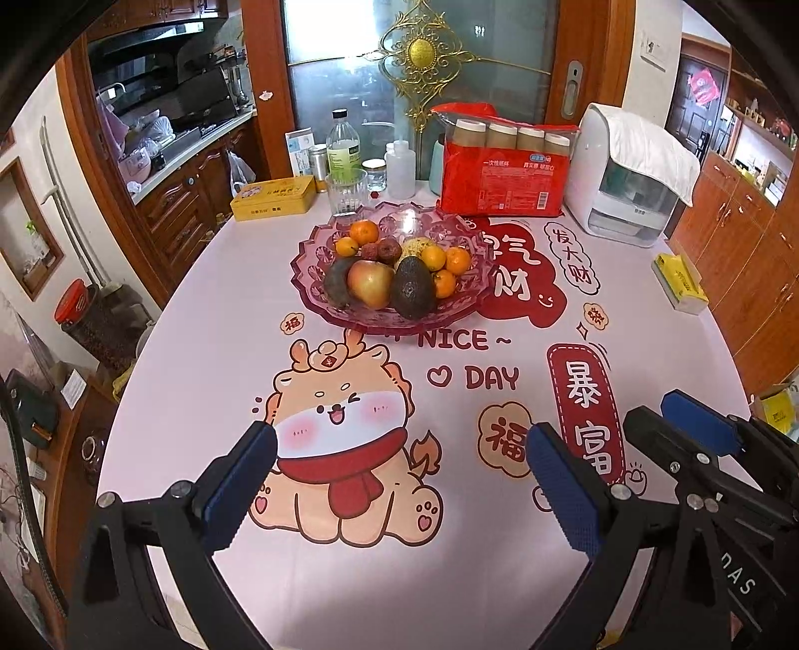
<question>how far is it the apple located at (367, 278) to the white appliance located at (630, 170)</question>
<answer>~53.2cm</answer>
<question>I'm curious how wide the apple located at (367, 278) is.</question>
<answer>~5.7cm</answer>
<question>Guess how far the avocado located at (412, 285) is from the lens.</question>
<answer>~36.4cm</answer>
